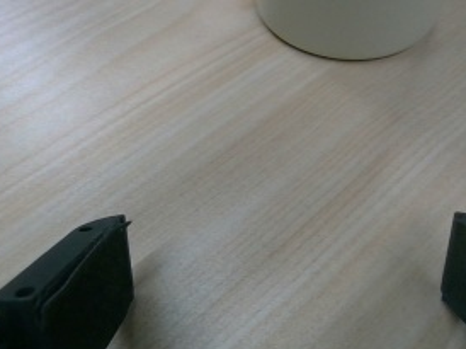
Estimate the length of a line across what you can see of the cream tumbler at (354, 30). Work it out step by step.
Physical size ≈ 6.4 cm
Opposite edges: (271, 30), (429, 30)
Size in the image = 429 - 271 = 158 px
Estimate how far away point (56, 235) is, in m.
0.110
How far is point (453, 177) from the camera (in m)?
0.119
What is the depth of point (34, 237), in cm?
11.0
